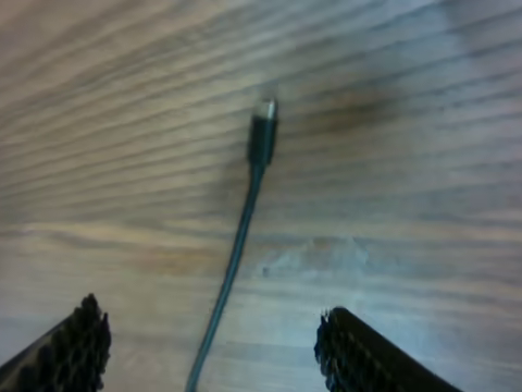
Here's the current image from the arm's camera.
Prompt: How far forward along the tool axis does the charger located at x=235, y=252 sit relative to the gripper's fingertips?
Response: About 8 cm along the axis.

